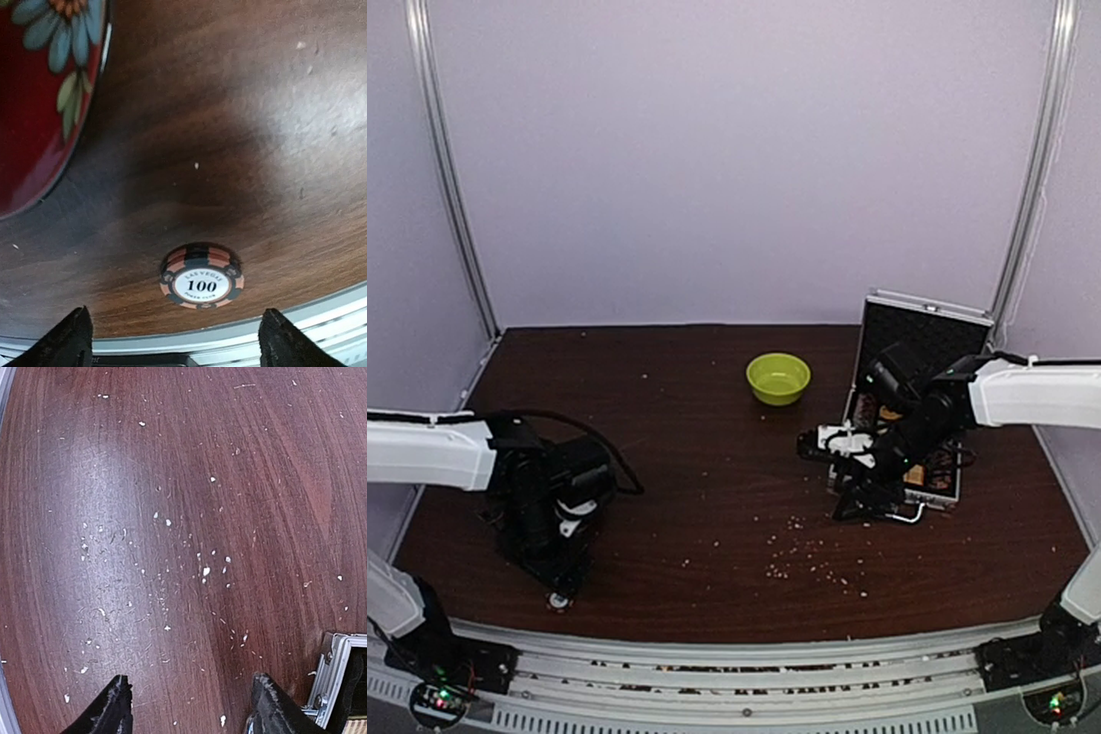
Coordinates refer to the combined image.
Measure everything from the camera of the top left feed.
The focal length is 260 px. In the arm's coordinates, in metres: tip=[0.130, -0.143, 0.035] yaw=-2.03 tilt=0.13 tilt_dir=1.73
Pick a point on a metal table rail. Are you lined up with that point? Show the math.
Metal table rail: pixel (349, 321)
Where the gripper would land: (180, 278)
Error right in the picture ≈ 0.124 m
Error up in the picture ≈ -0.057 m
Picture right, in the arm's axes = (cos(yaw), sin(yaw)) = (cos(-2.03), sin(-2.03)) = (-0.443, -0.896)
Picture up, in the arm's axes = (-sin(yaw), cos(yaw)) = (0.896, -0.443)
Move = error right · picture right + error up · picture up = 0.124 · (-0.443, -0.896) + (-0.057) · (0.896, -0.443) = (-0.106, -0.086) m
New position = tip + move = (0.130, -0.143) + (-0.106, -0.086) = (0.024, -0.229) m
Length of the move = √((-0.106)² + (-0.086)²) = 0.136 m
Lined up (within 0.02 m)? 0.136 ≥ 0.02, so no
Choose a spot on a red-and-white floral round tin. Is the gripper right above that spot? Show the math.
Red-and-white floral round tin: pixel (5, 99)
Where the gripper would land: (180, 278)
Error right in the picture ≈ -0.065 m
Error up in the picture ≈ 0.084 m
Picture right, in the arm's axes = (cos(yaw), sin(yaw)) = (cos(-2.03), sin(-2.03)) = (-0.443, -0.896)
Picture up, in the arm's axes = (-sin(yaw), cos(yaw)) = (0.896, -0.443)
Move = error right · picture right + error up · picture up = -0.065 · (-0.443, -0.896) + 0.084 · (0.896, -0.443) = (0.104, 0.021) m
New position = tip + move = (0.130, -0.143) + (0.104, 0.021) = (0.234, -0.122) m
Length of the move = √(0.104² + 0.021²) = 0.106 m
Lined up (within 0.02 m)? 0.106 ≥ 0.02, so no
